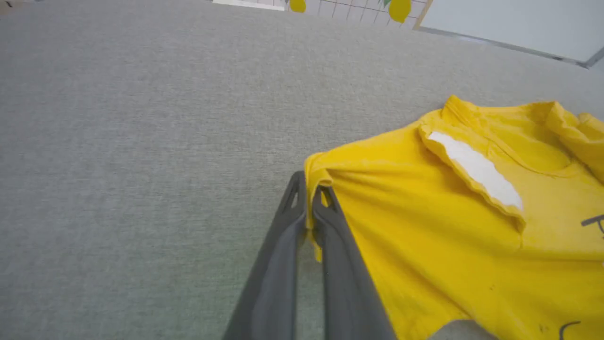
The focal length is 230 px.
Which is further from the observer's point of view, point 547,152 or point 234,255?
point 547,152

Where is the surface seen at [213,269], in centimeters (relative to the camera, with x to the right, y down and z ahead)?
(-4.8, 6.0, 12.8)

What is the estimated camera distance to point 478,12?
93.6 centimetres

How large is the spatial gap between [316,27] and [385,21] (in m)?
0.639

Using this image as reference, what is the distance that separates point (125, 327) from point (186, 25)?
0.264 metres

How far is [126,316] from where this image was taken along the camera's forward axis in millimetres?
113

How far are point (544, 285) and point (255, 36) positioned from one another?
0.314 m

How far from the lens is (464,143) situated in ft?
0.632

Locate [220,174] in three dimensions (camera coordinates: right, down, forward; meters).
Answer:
(-0.053, 0.009, 0.156)

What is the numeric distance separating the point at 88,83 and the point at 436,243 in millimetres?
286

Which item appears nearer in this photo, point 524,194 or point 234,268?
point 234,268

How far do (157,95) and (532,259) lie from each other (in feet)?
0.968

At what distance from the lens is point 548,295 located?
0.439 ft

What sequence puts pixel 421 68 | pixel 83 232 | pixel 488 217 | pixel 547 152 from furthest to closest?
pixel 421 68 > pixel 547 152 > pixel 488 217 > pixel 83 232

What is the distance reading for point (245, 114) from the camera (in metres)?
0.184

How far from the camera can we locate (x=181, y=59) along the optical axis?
0.688 ft

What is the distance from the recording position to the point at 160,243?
5.15 inches

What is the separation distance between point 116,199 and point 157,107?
0.074m

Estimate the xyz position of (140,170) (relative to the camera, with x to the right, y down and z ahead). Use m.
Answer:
(-0.103, 0.006, 0.150)

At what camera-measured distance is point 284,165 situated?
165mm

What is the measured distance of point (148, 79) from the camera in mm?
192

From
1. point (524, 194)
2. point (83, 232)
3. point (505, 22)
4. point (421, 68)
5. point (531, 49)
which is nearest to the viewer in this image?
point (83, 232)

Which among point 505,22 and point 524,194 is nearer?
point 524,194
